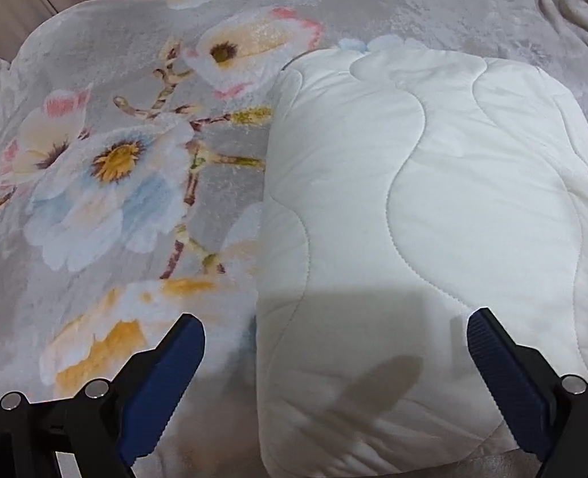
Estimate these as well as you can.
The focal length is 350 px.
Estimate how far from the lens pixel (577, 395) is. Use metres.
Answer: 0.057 metres.
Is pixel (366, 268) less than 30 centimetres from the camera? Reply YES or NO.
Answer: YES.
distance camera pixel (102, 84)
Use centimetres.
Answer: 41.9 centimetres.
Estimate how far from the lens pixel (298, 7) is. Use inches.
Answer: 16.1 inches.
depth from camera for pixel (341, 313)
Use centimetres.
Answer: 14.3 centimetres.
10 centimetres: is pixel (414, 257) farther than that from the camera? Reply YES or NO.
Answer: YES.
